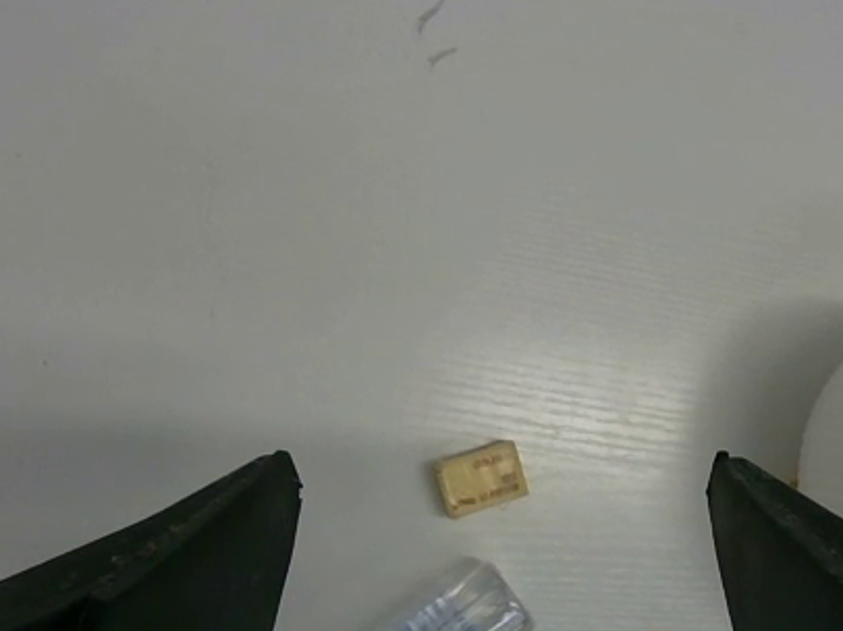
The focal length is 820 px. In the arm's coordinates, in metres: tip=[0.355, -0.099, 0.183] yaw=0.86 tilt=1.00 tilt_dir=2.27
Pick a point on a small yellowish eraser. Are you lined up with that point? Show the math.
Small yellowish eraser: at (480, 478)
Going straight down, the gripper lands at: (408, 472)
Error right in the picture ≈ 0.027 m
Error up in the picture ≈ -0.003 m
Picture right, in the arm's axes = (cos(yaw), sin(yaw)) = (cos(0.86), sin(0.86)) = (0.652, 0.758)
Picture up, in the arm's axes = (-sin(yaw), cos(yaw)) = (-0.758, 0.652)
Move = error right · picture right + error up · picture up = 0.027 · (0.652, 0.758) + (-0.003) · (-0.758, 0.652) = (0.020, 0.019) m
Target = tip + move = (0.355, -0.099) + (0.020, 0.019) = (0.375, -0.080) m
Length of the move = √(0.020² + 0.019²) = 0.028 m
Lined up (within 0.02 m)? 0.028 ≥ 0.02, so no
